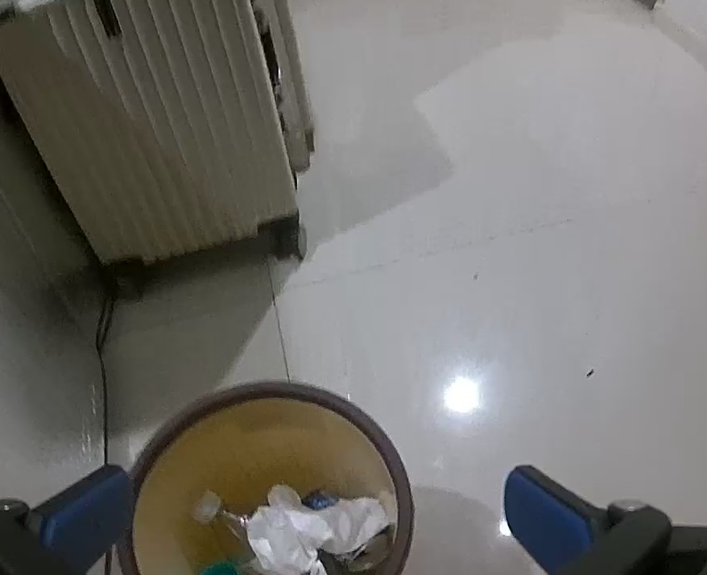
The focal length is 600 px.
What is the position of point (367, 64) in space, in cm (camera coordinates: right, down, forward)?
(3.9, -55.1, 141.2)

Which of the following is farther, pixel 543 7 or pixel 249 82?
pixel 543 7

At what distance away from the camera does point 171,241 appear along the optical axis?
0.931 m

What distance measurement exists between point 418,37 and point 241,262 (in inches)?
33.95

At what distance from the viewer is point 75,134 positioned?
2.451 ft

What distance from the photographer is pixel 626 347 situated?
2.635 feet

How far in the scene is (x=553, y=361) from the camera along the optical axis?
0.807 meters

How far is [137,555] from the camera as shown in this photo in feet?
1.458

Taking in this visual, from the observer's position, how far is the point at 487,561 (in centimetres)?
63.9

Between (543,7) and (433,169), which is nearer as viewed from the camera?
(433,169)

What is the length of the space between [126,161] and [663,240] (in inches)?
34.02

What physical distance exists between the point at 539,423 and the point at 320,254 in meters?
0.453

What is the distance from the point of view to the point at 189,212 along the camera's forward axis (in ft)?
2.945

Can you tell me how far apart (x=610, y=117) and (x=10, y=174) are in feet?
3.716

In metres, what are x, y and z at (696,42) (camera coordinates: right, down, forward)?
(0.905, -0.655, 1.295)

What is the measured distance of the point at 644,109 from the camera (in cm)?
118.0

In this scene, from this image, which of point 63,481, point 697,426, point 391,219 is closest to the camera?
point 63,481
